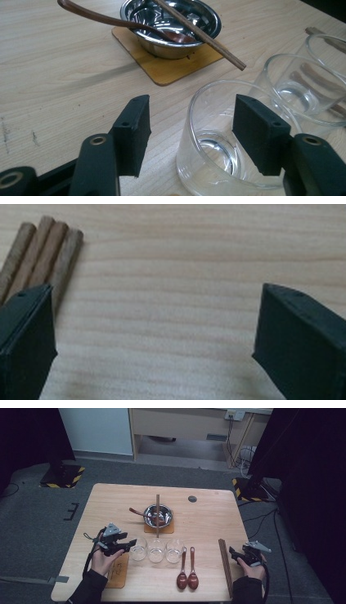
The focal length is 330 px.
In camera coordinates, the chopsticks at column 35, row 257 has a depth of 5.2 in.
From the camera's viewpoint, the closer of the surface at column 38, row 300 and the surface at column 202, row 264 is the surface at column 38, row 300.
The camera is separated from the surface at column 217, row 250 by 5.8 in.
